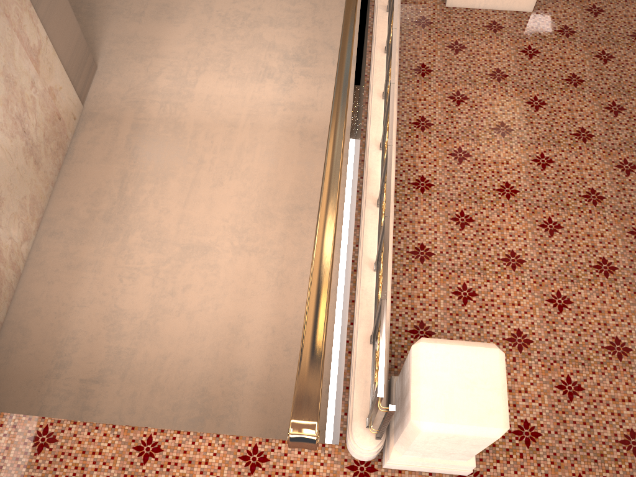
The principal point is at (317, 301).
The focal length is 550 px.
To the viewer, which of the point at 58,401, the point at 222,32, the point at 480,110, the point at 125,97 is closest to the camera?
the point at 480,110

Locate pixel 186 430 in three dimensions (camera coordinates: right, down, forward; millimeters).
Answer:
(-1428, 1393, 5919)

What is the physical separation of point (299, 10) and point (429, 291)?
7376 mm

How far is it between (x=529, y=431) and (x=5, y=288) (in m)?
6.02

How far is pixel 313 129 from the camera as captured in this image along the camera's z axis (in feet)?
25.6

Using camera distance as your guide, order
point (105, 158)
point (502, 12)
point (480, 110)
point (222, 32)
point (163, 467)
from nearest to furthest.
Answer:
point (163, 467) → point (480, 110) → point (502, 12) → point (105, 158) → point (222, 32)

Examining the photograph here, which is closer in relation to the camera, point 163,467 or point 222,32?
point 163,467

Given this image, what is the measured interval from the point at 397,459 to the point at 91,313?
497cm

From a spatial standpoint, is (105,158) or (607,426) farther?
(105,158)

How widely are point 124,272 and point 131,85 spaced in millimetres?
3220

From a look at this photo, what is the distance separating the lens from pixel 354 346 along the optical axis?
2.95 metres

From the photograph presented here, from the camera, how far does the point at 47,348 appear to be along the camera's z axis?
6322mm

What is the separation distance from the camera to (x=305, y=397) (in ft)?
7.37

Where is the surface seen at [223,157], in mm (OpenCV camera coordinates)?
(-1302, -1991, 7573)

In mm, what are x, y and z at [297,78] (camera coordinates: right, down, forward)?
(-304, -3356, 8244)

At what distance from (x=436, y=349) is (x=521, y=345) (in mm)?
1113

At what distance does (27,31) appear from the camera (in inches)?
255

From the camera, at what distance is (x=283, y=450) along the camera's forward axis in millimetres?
2900

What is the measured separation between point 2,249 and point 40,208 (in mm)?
947

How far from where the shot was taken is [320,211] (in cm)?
302

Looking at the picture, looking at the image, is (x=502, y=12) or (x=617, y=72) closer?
(x=617, y=72)

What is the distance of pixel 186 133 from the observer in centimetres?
775

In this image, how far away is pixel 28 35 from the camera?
6504mm
